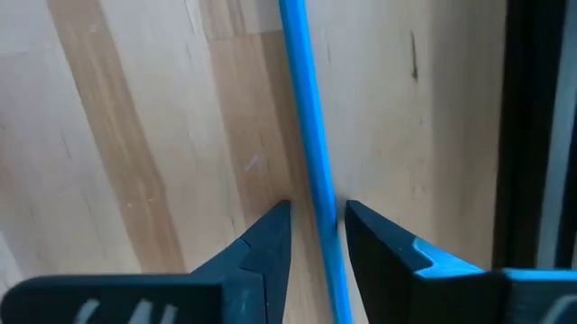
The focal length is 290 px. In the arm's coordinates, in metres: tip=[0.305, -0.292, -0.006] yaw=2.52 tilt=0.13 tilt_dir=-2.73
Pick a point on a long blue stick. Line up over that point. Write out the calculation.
Long blue stick: pixel (310, 171)
Going straight down, the gripper lands at: (322, 212)
Error right in the picture ≈ -0.005 m
Error up in the picture ≈ 0.017 m
Picture right, in the arm's axes = (cos(yaw), sin(yaw)) = (cos(2.52), sin(2.52)) = (-0.813, 0.582)
Picture up, in the arm's axes = (-sin(yaw), cos(yaw)) = (-0.582, -0.813)
Move = error right × picture right + error up × picture up = -0.005 × (-0.813, 0.582) + 0.017 × (-0.582, -0.813) = (-0.006, -0.017) m
Target = tip + move = (0.305, -0.292) + (-0.006, -0.017) = (0.299, -0.309) m
Length of the move = √((-0.006)² + (-0.017)²) = 0.018 m
Lined up to begin with (within 0.02 m)? 0.018 < 0.02, so yes
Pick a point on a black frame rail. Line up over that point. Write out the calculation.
Black frame rail: pixel (536, 135)
Going straight down, the gripper lands at: (322, 212)
Error right in the picture ≈ 0.071 m
Error up in the picture ≈ 0.030 m
Picture right, in the arm's axes = (cos(yaw), sin(yaw)) = (cos(2.52), sin(2.52)) = (-0.813, 0.582)
Picture up, in the arm's axes = (-sin(yaw), cos(yaw)) = (-0.582, -0.813)
Move = error right × picture right + error up × picture up = 0.071 × (-0.813, 0.582) + 0.030 × (-0.582, -0.813) = (-0.075, 0.017) m
Target = tip + move = (0.305, -0.292) + (-0.075, 0.017) = (0.230, -0.275) m
Length of the move = √((-0.075)² + 0.017²) = 0.077 m
Lined up to begin with (within 0.02 m)? 0.077 ≥ 0.02, so no
